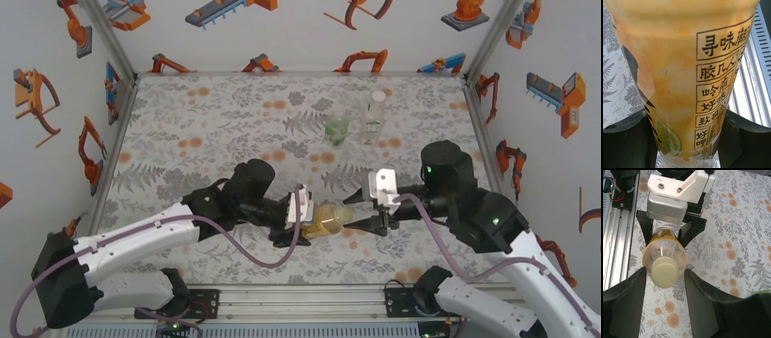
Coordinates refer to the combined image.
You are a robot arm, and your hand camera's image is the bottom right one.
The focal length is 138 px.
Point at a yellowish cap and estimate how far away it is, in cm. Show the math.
Location: (665, 272)
Opposite edges: (665, 256), (665, 288)
Apparent size = 288 - 256 = 32 px
True size ≈ 3.4 cm
Distance = focal length * true size / apparent size = 138 * 3.4 / 32 = 14.7 cm
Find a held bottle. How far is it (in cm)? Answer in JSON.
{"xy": [664, 251], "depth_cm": 16.6}
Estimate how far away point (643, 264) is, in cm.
18.2
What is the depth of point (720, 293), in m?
0.080
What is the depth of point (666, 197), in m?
0.141
